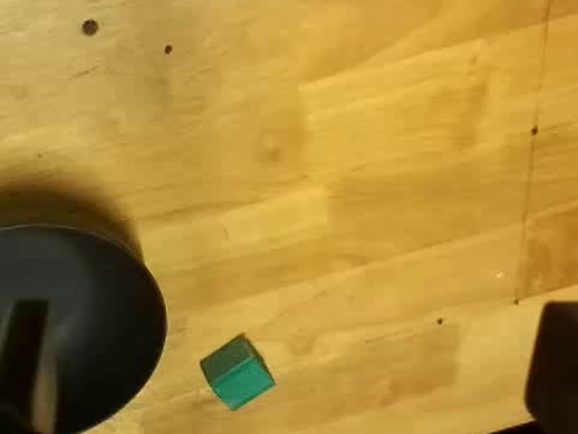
What's the distance to the spot at pixel 162,314 from the camera position? Reply in plain English.
Close to 55.9 centimeters.
From the camera, how far is the spot at pixel 466,259? Reply in plain English.
67.9 centimeters.
In this image, which is closer: the spot at pixel 471,396 or the spot at pixel 146,202? Reply in plain English.
The spot at pixel 146,202 is closest.
The spot at pixel 127,370 and the spot at pixel 363,421: how much farther off is the second one? Reply in plain English.
14.0 centimeters, approximately.
So how far away from us is the spot at pixel 444,178 in this picture? Reply in plain English.
63.7 centimeters from the camera.
